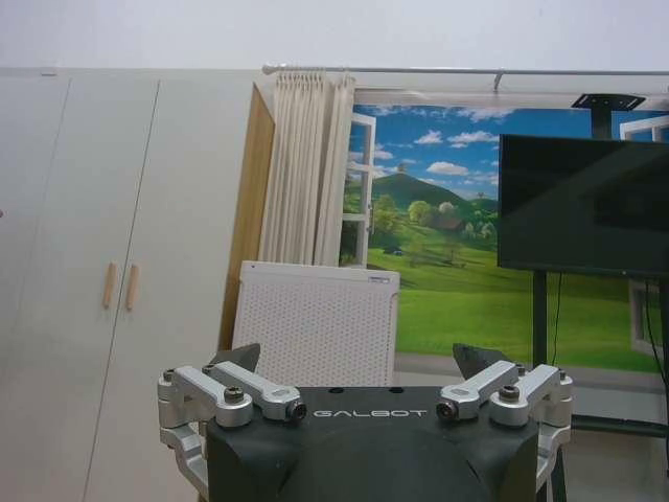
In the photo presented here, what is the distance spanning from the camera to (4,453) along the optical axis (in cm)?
144.7

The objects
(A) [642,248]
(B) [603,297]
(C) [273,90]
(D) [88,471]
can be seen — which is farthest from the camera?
(C) [273,90]

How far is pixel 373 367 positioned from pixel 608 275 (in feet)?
3.37

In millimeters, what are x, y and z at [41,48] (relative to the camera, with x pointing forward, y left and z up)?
(2466, 1796, 1262)

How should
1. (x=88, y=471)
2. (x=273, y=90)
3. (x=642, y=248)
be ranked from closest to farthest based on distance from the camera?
(x=88, y=471) → (x=642, y=248) → (x=273, y=90)

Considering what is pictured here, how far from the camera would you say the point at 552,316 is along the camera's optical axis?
6.011 ft

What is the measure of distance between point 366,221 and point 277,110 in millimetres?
691

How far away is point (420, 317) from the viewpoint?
6.208ft

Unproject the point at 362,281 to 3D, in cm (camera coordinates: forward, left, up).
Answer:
(141.4, -8.5, -8.6)

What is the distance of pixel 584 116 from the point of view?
198.6cm

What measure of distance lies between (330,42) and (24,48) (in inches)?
74.37

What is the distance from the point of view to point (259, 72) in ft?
7.35

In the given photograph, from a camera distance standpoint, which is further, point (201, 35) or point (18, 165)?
point (201, 35)

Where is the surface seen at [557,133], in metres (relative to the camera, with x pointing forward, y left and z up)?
(1.984, -1.070, 0.599)

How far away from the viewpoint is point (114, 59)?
7.837 ft

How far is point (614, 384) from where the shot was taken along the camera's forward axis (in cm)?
175.7

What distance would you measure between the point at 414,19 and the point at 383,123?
651 mm

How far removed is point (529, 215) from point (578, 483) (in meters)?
1.14

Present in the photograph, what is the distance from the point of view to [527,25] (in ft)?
6.99

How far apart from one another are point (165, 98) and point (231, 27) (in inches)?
38.07

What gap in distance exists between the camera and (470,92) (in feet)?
6.80

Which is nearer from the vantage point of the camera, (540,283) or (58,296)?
(58,296)

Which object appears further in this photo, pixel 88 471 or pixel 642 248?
pixel 642 248
